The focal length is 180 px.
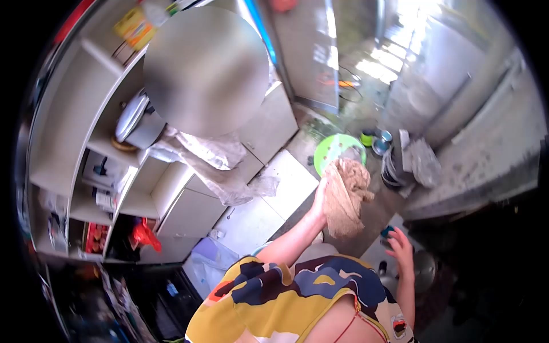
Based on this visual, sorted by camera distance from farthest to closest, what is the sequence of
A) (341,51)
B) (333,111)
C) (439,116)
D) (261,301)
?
(341,51) > (333,111) > (439,116) > (261,301)

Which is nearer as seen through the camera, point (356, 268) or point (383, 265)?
point (356, 268)

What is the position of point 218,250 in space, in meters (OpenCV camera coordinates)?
(-0.647, 0.706, 1.557)

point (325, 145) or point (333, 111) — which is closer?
point (325, 145)

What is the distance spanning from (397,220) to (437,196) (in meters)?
0.574

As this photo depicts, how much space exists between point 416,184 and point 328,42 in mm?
1256

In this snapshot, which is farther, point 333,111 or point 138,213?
point 333,111

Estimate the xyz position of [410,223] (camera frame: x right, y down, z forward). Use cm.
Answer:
(95.4, 33.2, 104.6)

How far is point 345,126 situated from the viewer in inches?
60.45

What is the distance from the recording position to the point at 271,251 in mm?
399

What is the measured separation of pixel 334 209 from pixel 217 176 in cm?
85.8

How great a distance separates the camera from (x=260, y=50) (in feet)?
2.467

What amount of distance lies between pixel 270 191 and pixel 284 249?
121.0 centimetres

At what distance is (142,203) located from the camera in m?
0.973

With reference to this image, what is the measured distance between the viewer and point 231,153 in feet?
3.295

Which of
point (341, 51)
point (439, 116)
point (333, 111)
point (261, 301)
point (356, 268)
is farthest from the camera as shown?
point (341, 51)

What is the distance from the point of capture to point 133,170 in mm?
693

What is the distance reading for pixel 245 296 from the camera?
0.192 m

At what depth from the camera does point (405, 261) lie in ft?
1.196

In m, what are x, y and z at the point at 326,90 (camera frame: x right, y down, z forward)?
(0.367, -0.779, 1.380)

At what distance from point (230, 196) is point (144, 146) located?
68.2 cm

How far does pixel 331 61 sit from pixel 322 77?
72.8 cm

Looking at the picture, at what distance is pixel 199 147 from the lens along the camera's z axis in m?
0.807
